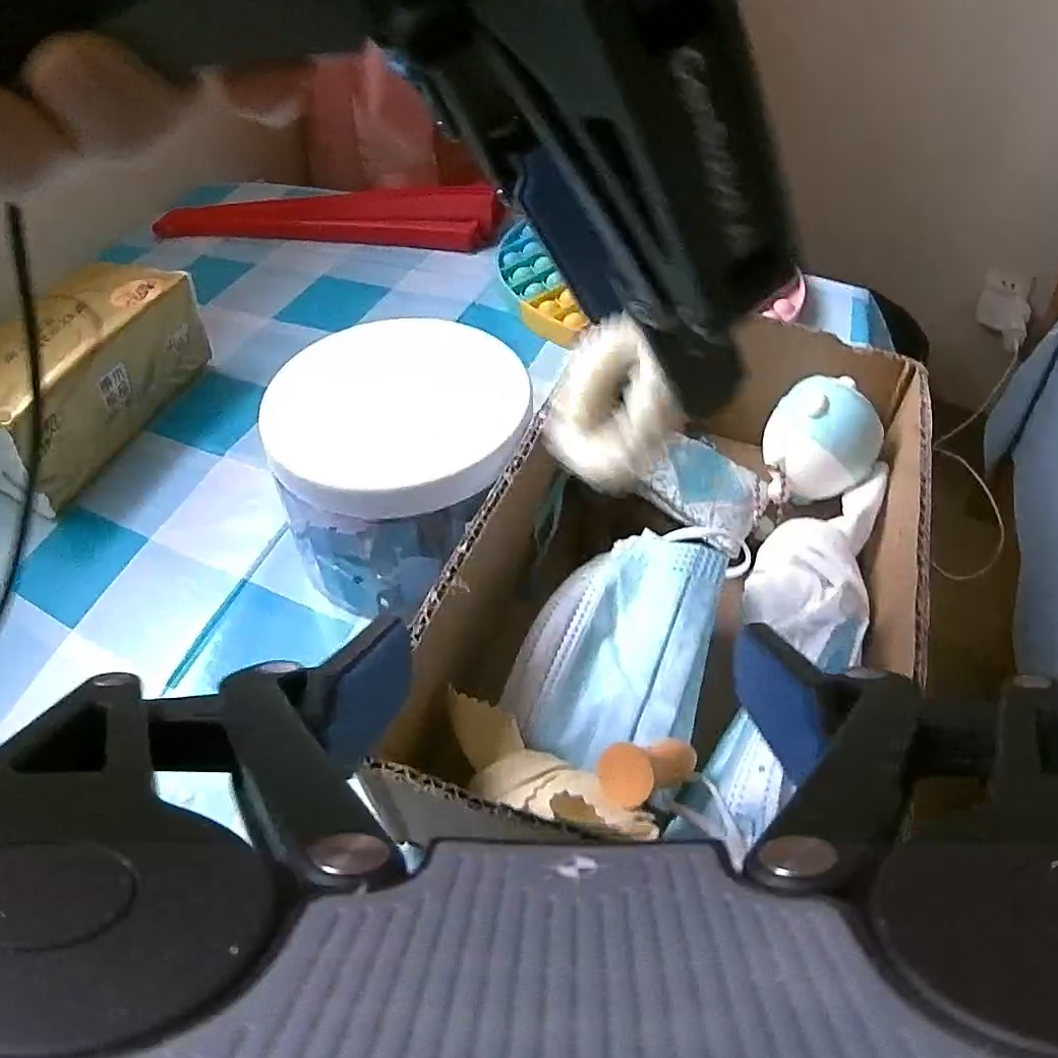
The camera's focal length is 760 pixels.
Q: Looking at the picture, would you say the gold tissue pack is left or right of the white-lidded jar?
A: left
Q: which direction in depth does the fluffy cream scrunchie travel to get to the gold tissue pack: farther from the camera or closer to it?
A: farther
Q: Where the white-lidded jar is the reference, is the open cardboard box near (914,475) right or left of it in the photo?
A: right
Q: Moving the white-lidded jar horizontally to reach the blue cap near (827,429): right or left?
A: right
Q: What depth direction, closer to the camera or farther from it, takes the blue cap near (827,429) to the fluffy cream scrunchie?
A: closer
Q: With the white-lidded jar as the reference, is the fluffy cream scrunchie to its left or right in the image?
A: right
